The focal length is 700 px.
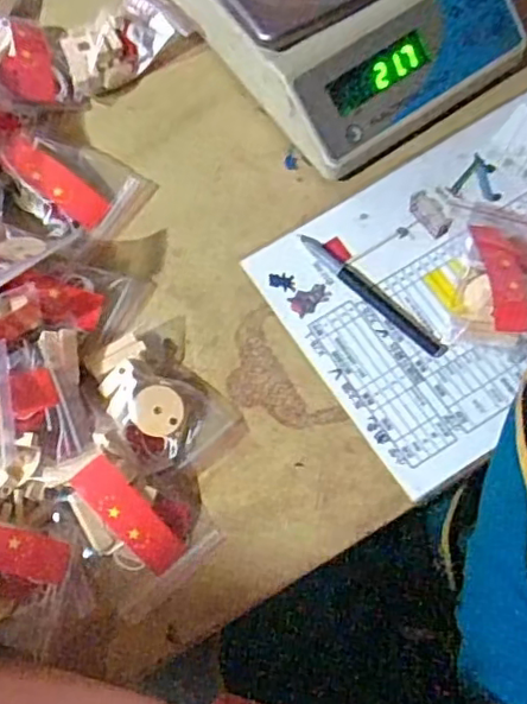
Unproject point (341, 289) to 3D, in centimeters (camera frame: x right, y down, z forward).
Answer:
(5.6, -4.5, 51.3)

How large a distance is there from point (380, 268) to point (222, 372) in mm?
141

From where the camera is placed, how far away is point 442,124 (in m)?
0.56

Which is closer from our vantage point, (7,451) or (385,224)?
(7,451)

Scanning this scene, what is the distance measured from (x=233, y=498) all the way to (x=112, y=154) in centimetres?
28.9

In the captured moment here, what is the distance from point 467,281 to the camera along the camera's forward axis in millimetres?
498

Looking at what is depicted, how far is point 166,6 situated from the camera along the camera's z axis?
0.58 meters

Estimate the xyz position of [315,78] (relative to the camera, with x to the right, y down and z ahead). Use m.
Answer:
(0.036, -0.195, 0.522)

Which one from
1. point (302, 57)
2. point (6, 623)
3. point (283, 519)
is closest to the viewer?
point (6, 623)

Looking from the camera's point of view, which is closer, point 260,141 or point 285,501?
point 285,501

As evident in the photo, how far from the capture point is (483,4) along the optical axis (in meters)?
0.55

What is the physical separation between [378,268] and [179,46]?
0.24 meters

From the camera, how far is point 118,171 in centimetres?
54.8

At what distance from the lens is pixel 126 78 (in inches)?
22.59

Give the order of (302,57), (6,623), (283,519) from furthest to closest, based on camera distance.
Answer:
(302,57) → (283,519) → (6,623)

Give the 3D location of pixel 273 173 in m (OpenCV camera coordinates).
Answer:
(0.007, -0.138, 0.556)

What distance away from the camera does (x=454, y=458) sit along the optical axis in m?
0.47

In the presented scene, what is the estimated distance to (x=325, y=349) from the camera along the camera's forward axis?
0.50 meters

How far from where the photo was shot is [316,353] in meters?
0.50

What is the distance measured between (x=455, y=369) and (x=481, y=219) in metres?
0.12

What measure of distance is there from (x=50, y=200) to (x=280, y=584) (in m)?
0.32

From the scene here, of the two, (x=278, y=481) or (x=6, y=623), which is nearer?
(x=6, y=623)

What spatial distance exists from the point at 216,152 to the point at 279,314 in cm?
14.7
